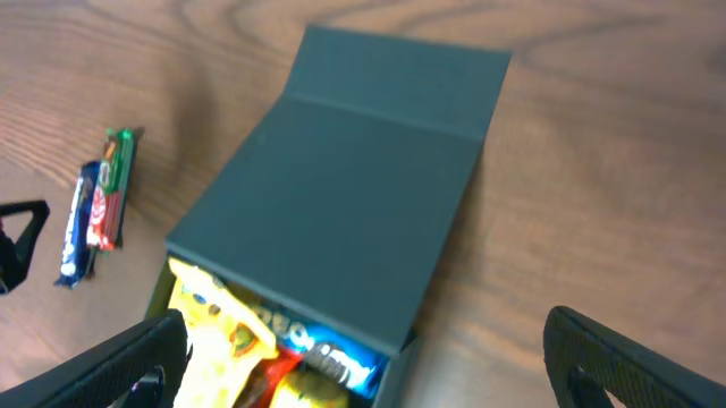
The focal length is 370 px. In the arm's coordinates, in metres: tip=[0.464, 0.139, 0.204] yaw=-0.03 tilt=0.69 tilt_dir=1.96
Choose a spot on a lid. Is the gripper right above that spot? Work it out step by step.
Lid: pixel (315, 224)
Going straight down, the gripper lands at: (446, 296)
Offset right in the picture: about -0.088 m
Offset up in the picture: about 0.053 m
Picture right, in the arm's axes = (cos(yaw), sin(yaw)) = (cos(-0.03), sin(-0.03)) = (1.000, -0.030)
Picture up, in the arm's axes = (-sin(yaw), cos(yaw)) = (0.030, 1.000)
Move = offset right * picture right + offset up * picture up = -0.088 * (1.000, -0.030) + 0.053 * (0.030, 1.000) = (-0.086, 0.056) m
Target = tip + move = (0.464, 0.139) + (-0.086, 0.056) = (0.378, 0.195) m
Distance to move = sqrt((-0.086)^2 + 0.056^2) = 0.103 m
Lined up (within 0.02 m)? 0.103 >= 0.02, so no
